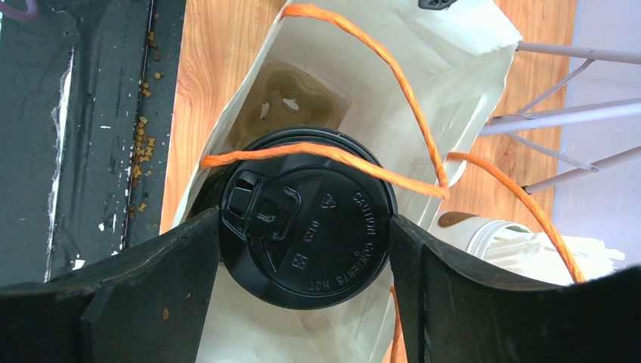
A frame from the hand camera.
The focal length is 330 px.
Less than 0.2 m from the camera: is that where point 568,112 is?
nope
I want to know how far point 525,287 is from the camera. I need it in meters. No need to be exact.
0.06 m
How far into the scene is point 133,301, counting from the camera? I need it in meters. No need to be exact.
0.08 m
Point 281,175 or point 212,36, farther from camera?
point 212,36
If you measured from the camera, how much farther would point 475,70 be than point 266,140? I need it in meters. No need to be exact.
0.04 m
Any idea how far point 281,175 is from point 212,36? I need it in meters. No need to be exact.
0.31 m
